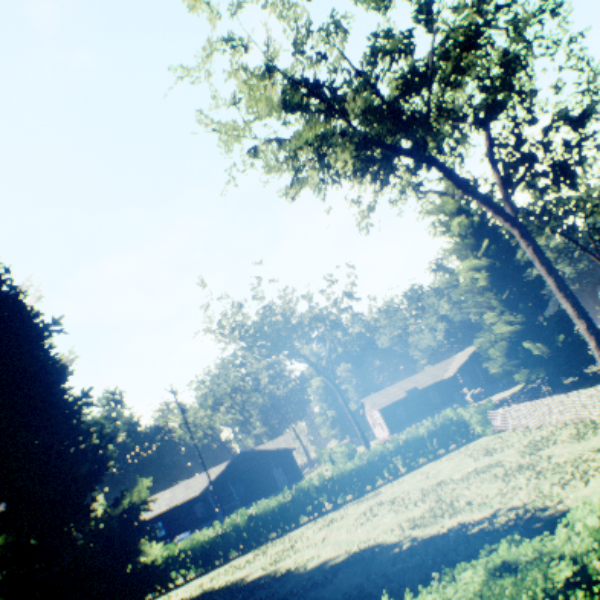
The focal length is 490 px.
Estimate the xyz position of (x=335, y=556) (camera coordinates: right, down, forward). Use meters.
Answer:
(1.25, 9.09, 16.40)

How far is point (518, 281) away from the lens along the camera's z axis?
31921 mm

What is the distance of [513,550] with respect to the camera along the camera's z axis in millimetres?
5376

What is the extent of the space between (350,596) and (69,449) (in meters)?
14.5

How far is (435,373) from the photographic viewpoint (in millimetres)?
65920

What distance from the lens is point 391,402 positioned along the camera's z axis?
6184cm

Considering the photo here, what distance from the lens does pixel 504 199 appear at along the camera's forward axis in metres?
21.2

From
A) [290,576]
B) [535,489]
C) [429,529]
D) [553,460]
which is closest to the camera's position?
[535,489]

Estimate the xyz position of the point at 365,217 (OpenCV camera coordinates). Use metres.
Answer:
(3.84, -4.67, 28.90)

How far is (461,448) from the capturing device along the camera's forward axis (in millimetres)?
27644

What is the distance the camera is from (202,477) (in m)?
60.0

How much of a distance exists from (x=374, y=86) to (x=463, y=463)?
17.3m

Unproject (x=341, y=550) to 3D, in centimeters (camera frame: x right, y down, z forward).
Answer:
(151, 912, 1687)

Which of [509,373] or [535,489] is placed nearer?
[535,489]

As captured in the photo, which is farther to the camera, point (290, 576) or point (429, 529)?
point (290, 576)

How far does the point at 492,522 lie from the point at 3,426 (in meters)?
19.9

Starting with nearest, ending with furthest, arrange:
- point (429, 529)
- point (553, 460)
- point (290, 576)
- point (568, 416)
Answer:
point (429, 529) → point (553, 460) → point (290, 576) → point (568, 416)

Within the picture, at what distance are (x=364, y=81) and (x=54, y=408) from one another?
59.8 ft

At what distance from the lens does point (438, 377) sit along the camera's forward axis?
63573mm

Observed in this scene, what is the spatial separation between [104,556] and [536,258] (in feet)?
69.7

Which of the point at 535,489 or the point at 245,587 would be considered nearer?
the point at 535,489

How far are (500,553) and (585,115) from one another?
71.1 ft

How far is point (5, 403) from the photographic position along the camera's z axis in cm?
1985
